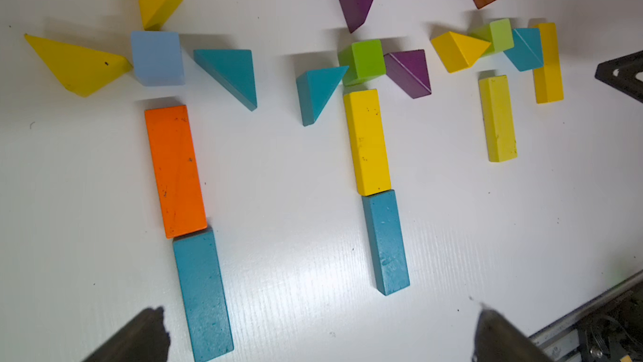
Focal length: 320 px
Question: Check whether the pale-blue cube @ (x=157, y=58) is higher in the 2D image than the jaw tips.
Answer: yes

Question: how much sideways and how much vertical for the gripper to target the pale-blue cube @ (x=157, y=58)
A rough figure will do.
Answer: 11 cm to the left / 4 cm up

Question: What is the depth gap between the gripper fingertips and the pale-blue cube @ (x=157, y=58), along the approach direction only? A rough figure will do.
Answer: 15 cm

